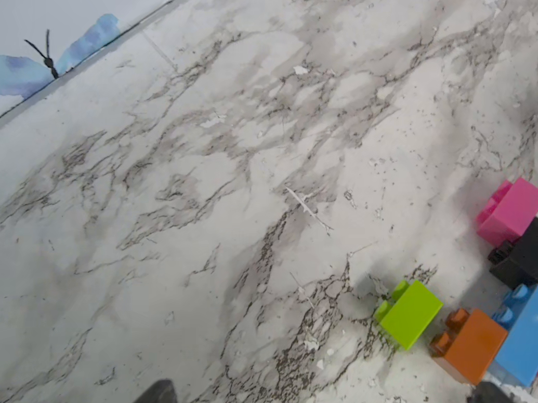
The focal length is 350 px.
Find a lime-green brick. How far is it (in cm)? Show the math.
Position in the image: (403, 314)
Edge pixels: (388, 333), (428, 290)
Span in pixels = sqrt((428 - 388)^2 + (333 - 290)^2) = 59 px
Real span: about 3.2 cm
Distance = focal length * real span / span in pixels = 350 * 3.2 / 59 = 19.0 cm
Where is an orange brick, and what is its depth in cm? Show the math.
Position in the image: (466, 347)
Edge pixels: (448, 372), (486, 314)
Span in pixels = sqrt((486 - 448)^2 + (372 - 314)^2) = 69 px
Real span: about 3.5 cm
Distance = focal length * real span / span in pixels = 350 * 3.5 / 69 = 17.8 cm
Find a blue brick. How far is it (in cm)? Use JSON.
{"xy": [535, 310], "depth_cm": 18.8}
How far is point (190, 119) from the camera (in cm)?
29.0
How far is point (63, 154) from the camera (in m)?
0.286
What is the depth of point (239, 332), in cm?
22.4
